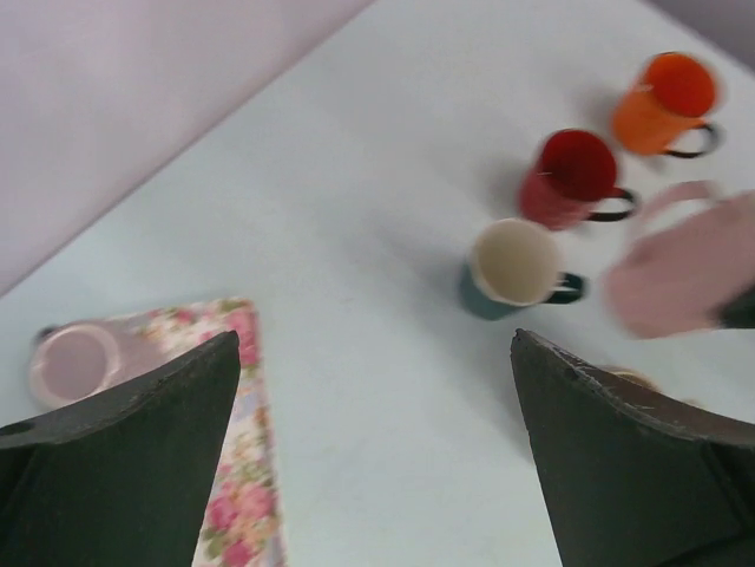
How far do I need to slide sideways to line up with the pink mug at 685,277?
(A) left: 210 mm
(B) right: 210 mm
B
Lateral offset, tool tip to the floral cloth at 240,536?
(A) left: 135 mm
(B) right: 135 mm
A
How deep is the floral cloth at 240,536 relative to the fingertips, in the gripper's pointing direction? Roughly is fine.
14 mm.
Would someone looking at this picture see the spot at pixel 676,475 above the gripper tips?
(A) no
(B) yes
A
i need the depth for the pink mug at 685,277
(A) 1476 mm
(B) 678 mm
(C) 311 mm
C
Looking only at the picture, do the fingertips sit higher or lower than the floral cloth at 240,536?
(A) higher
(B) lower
A
